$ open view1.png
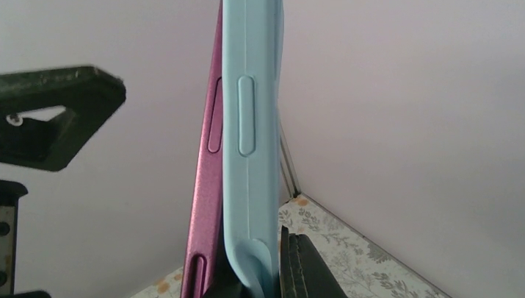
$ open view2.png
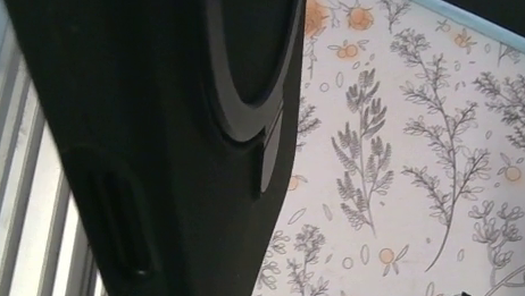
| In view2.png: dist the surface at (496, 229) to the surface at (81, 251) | 10.1 in. |
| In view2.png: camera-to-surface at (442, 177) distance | 11.2 in. |
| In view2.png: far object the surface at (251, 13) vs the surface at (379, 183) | The surface at (379, 183). |
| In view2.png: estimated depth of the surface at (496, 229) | 10.5 in. |
